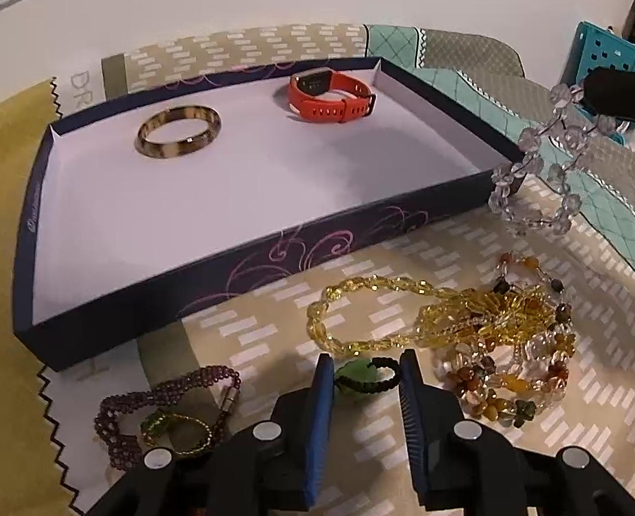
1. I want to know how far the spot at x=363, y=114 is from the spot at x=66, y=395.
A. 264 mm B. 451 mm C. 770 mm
A
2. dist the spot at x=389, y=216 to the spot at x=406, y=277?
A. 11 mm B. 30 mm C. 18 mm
B
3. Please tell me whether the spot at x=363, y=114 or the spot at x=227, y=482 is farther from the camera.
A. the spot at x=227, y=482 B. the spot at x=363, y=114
B
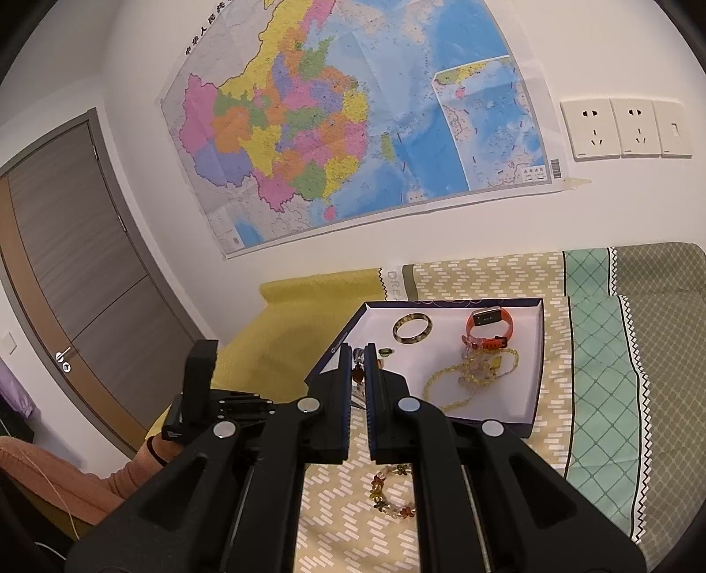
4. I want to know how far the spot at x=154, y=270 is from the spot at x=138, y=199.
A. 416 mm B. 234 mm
A
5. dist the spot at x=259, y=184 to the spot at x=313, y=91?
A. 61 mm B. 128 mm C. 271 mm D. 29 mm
C
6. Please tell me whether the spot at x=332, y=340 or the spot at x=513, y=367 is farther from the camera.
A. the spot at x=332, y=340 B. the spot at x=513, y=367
A
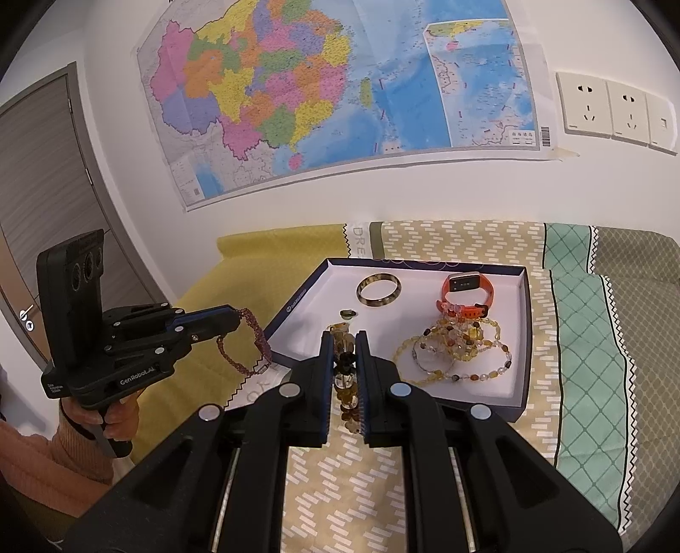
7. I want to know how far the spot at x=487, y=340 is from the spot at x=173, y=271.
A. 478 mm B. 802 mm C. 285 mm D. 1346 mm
D
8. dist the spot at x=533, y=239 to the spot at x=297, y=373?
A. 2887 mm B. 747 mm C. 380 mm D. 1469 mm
C
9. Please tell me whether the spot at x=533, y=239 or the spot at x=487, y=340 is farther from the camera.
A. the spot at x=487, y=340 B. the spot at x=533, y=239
B
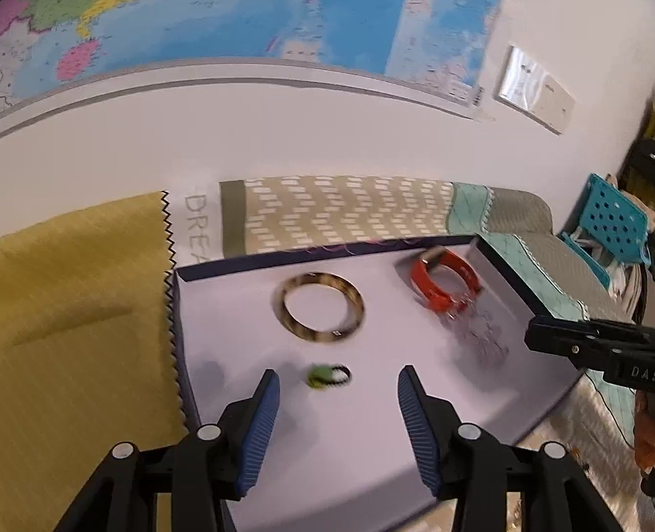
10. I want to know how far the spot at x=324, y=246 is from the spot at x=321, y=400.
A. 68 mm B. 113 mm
B
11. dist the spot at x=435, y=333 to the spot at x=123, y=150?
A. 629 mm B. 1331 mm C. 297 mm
C
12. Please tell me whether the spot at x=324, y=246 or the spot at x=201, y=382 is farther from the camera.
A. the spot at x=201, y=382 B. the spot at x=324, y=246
B
